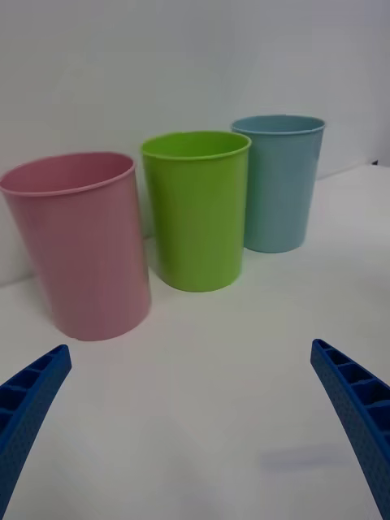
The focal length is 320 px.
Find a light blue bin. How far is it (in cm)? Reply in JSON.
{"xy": [282, 166], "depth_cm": 51.0}
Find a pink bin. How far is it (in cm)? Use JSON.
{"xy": [83, 230], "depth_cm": 35.0}
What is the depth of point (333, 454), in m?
0.29
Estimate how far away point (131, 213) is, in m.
0.39
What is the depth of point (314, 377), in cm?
36.5
